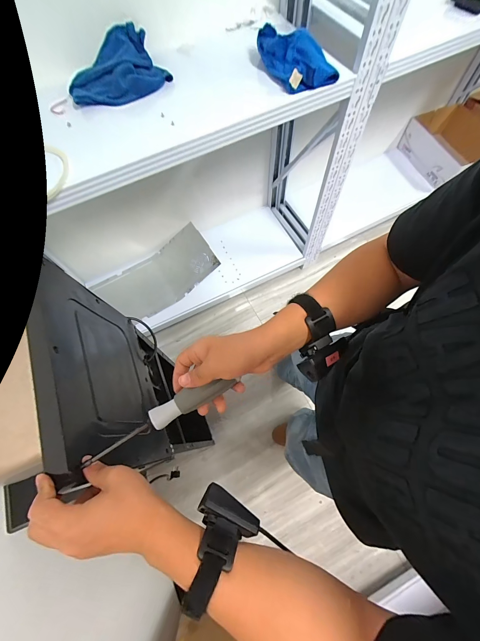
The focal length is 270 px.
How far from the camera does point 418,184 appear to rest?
4.948 feet

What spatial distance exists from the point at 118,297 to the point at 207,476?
901 millimetres

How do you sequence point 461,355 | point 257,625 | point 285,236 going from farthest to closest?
point 285,236
point 257,625
point 461,355

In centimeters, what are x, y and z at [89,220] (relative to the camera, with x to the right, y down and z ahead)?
(-64.0, -42.5, 116.3)

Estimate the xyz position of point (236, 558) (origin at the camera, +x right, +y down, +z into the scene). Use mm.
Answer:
(-3, 229, 263)

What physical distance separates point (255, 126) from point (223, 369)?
2.249 ft

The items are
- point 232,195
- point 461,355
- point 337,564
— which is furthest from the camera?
point 232,195

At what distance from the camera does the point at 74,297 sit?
454mm

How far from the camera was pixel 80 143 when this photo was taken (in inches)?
31.19

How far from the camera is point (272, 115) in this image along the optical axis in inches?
27.47

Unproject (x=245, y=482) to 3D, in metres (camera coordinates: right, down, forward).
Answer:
(0.022, 0.678, 1.143)

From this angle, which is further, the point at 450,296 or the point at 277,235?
the point at 277,235

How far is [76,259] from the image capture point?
1261 millimetres

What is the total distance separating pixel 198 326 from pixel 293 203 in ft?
2.99

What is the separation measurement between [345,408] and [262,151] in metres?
1.12

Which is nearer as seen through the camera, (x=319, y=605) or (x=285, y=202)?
(x=319, y=605)

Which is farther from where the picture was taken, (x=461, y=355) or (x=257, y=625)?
(x=257, y=625)

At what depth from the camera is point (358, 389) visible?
1.107ft

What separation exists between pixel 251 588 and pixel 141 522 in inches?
4.57

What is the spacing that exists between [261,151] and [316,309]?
3.455 ft

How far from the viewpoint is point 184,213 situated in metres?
1.31

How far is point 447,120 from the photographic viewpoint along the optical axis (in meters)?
1.57

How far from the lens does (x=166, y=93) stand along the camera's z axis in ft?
2.45
